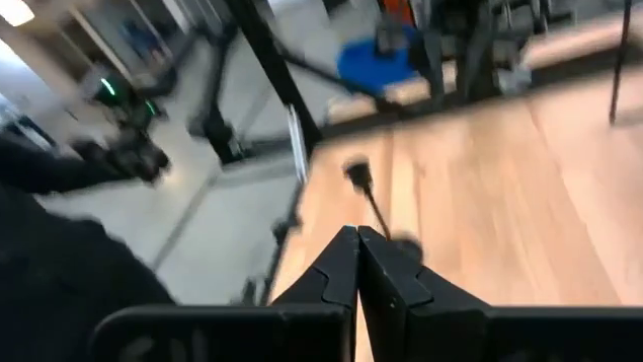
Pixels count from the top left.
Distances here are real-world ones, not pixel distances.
[INFO] Euclidean distance the point at <304, 173> to the point at <600, 231>: 49.3 centimetres
[INFO] point-to-point distance the point at <519, 257>–the point at <193, 235>: 209.9 centimetres
[INFO] which farther the point at <304, 173> vs the point at <168, 262>: the point at <168, 262>
[INFO] the point at <155, 209> minus the point at <519, 257> depth: 231.0 centimetres
[INFO] the point at <193, 235> compared to the point at <600, 231>, nearer: the point at <600, 231>
